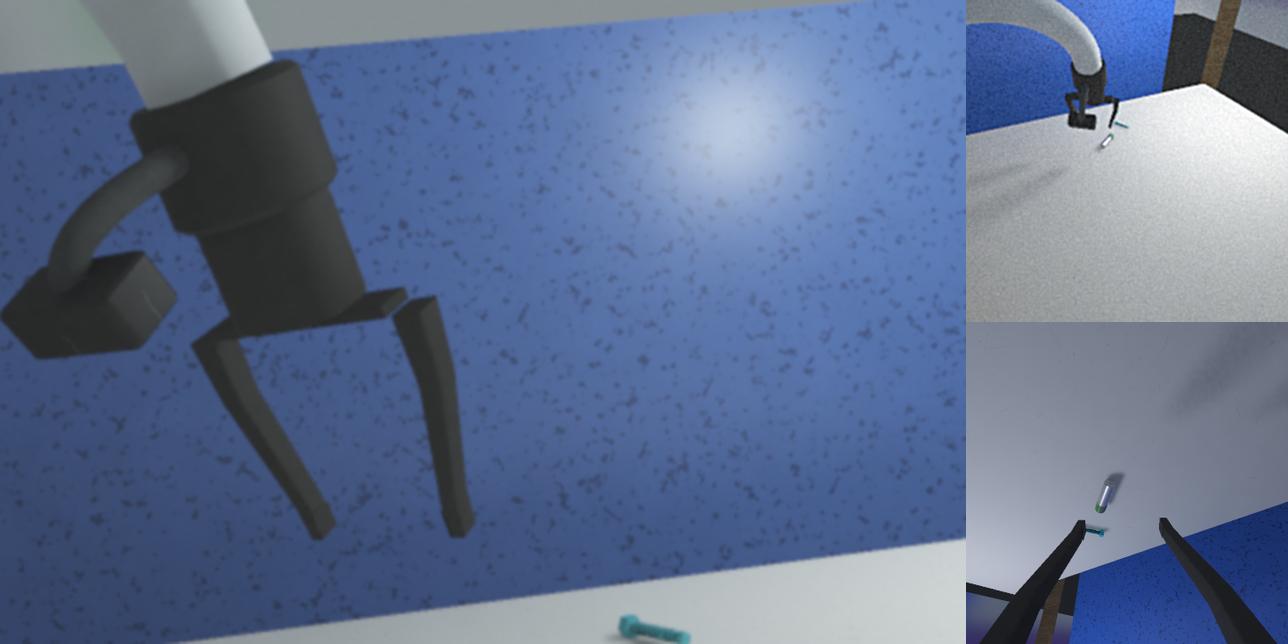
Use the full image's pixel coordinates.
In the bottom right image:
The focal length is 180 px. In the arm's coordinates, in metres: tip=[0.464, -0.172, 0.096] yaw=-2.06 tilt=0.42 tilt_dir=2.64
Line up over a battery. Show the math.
Battery: at (1104, 496)
Where the gripper would land: (1121, 465)
Error right in the image ≈ -0.026 m
Error up in the image ≈ -0.045 m
Image right, in the arm's axes = (cos(yaw), sin(yaw)) = (cos(-2.06), sin(-2.06)) = (-0.470, -0.883)
Image up, in the arm's axes = (-sin(yaw), cos(yaw)) = (0.883, -0.470)
Move = error right · image right + error up · image up = -0.026 · (-0.470, -0.883) + (-0.045) · (0.883, -0.470) = (-0.028, 0.044) m
New position = tip + move = (0.464, -0.172) + (-0.028, 0.044) = (0.436, -0.128) m
Length of the move = √((-0.028)² + 0.044²) = 0.052 m
Lined up before moving (within 0.02 m)? 0.052 ≥ 0.02, so no
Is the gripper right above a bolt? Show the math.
Bolt: at (1095, 531)
Where the gripper would land: (1121, 465)
Error right in the image ≈ -0.054 m
Error up in the image ≈ -0.161 m
Image right, in the arm's axes = (cos(yaw), sin(yaw)) = (cos(-2.06), sin(-2.06)) = (-0.470, -0.883)
Image up, in the arm's axes = (-sin(yaw), cos(yaw)) = (0.883, -0.470)
Move = error right · image right + error up · image up = -0.054 · (-0.470, -0.883) + (-0.161) · (0.883, -0.470) = (-0.117, 0.123) m
New position = tip + move = (0.464, -0.172) + (-0.117, 0.123) = (0.347, -0.049) m
Length of the move = √((-0.117)² + 0.123²) = 0.170 m
Lined up (within 0.02 m)? 0.170 ≥ 0.02, so no
